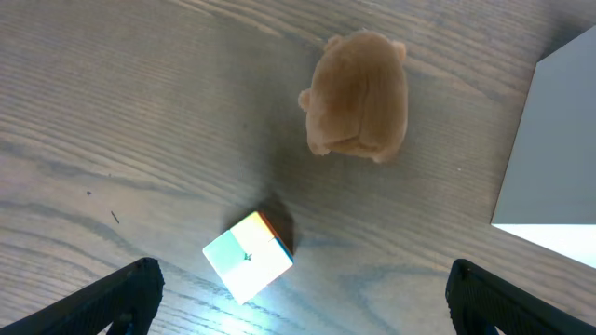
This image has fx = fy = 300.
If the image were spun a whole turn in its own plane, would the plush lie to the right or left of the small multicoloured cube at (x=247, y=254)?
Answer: right
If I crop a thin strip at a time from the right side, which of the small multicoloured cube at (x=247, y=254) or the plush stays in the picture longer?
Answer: the small multicoloured cube
